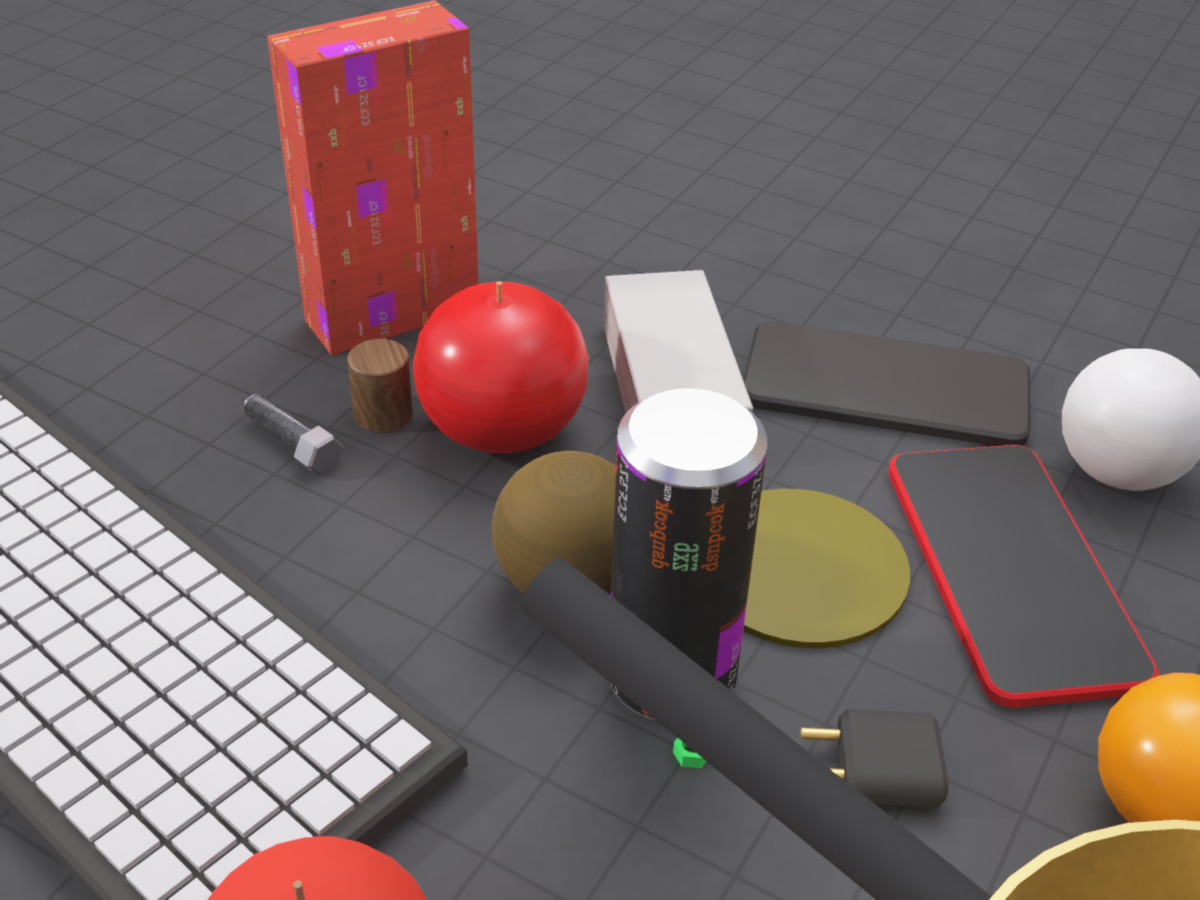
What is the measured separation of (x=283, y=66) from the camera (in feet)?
2.18

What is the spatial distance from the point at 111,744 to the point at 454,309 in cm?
24.4

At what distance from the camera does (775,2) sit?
1112mm

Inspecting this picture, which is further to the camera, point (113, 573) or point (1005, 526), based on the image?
point (1005, 526)

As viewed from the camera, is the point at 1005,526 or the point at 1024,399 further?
the point at 1024,399

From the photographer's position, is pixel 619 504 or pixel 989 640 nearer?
pixel 619 504

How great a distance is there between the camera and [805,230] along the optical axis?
0.86 m

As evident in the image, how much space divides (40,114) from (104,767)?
568mm

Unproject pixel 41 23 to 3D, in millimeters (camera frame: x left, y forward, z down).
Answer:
(410, 1052, -313)

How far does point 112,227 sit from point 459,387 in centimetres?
31.3

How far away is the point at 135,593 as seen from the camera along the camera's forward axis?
0.60m

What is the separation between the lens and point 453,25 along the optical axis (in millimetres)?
683

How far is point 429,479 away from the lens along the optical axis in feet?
2.23

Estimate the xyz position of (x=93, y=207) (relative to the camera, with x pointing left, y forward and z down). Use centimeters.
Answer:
(30.4, 86.0, -14.5)

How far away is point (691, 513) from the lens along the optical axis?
49.5cm

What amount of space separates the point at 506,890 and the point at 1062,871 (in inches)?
7.67

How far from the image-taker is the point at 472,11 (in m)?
1.09
